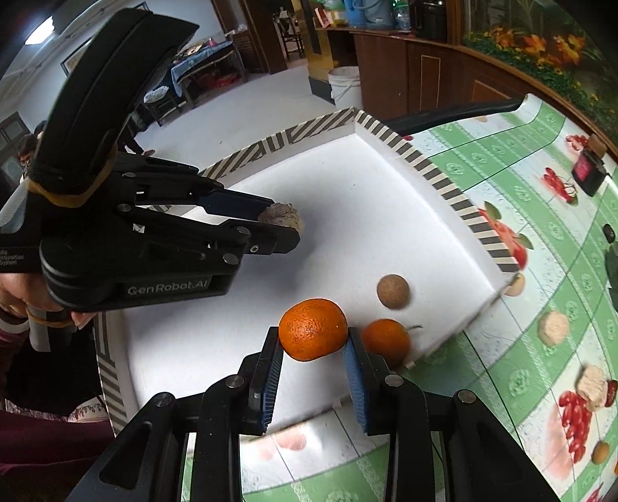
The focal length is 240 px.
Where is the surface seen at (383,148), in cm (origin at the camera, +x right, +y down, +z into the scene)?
(7.4, -10.4, 22.2)

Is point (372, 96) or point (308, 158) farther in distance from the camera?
point (372, 96)

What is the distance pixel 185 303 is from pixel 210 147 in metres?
2.079

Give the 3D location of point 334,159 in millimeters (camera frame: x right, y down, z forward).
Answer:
(26, -95, 240)

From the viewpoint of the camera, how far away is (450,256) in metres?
0.170

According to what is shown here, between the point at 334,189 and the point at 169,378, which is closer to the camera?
the point at 169,378

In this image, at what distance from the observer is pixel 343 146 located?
0.813ft

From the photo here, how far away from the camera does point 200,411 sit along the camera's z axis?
2.29 inches

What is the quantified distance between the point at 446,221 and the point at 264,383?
182 mm

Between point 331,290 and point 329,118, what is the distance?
0.176 m

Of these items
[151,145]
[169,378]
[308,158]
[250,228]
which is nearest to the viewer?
[250,228]

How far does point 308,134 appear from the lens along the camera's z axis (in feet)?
0.773

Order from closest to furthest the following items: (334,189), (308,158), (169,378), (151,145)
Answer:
(169,378)
(334,189)
(308,158)
(151,145)

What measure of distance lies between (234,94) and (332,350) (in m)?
3.415

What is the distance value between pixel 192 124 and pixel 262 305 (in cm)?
298.8

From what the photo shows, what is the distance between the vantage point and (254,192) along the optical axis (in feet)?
0.772

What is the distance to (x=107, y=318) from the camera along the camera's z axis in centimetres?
17.2

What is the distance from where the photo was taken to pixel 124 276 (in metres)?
0.062

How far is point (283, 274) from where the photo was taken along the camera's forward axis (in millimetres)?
187

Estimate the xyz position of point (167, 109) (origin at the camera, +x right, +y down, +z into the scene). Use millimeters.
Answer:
(-2093, -2190, 2754)

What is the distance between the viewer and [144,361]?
0.553 ft

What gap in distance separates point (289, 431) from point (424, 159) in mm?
232

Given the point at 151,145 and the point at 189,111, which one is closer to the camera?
the point at 151,145
